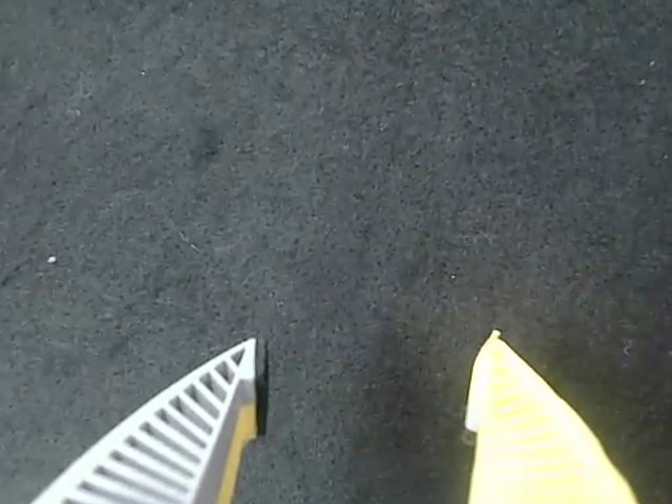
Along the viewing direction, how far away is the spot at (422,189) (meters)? The depth is 0.170 m.
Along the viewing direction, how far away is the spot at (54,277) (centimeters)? The depth is 17.1 cm.
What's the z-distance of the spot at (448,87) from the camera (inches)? Depth: 7.0 in.
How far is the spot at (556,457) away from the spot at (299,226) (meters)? Just about 0.095 m.
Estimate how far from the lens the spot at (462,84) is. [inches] About 7.0 in.
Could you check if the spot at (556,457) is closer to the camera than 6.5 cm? no
